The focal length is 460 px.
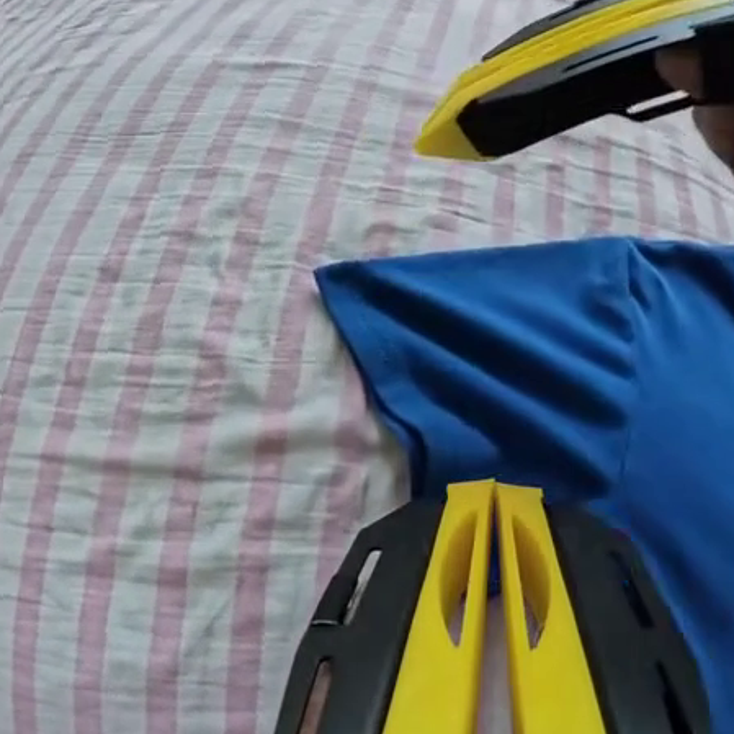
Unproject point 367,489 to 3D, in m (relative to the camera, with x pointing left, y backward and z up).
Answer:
(0.001, -0.216, -0.057)

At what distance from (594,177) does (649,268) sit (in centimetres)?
9.5

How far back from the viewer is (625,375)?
238mm

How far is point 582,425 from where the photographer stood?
0.225 meters

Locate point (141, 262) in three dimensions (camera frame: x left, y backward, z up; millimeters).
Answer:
(130, -256, 64)

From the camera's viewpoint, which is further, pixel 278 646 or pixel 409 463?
pixel 409 463

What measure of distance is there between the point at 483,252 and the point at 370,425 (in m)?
0.127

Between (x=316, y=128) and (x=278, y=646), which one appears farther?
(x=316, y=128)

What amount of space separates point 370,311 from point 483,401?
0.077 metres

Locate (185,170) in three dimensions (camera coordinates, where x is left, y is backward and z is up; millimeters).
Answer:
(118, -283, 127)

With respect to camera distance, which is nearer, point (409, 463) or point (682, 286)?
point (409, 463)

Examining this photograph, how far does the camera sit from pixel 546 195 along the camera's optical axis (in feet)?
1.009

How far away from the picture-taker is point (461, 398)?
229 millimetres

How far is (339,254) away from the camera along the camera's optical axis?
268mm

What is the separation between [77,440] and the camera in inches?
8.44

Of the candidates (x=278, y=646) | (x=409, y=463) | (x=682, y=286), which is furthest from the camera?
(x=682, y=286)

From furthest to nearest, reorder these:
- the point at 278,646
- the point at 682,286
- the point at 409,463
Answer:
the point at 682,286 → the point at 409,463 → the point at 278,646

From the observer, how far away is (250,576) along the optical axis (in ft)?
0.640

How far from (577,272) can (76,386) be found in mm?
291

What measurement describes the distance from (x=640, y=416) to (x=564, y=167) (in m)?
0.203

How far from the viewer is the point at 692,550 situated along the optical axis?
19.8cm

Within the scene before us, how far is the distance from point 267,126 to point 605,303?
0.248m

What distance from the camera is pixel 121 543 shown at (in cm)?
19.6
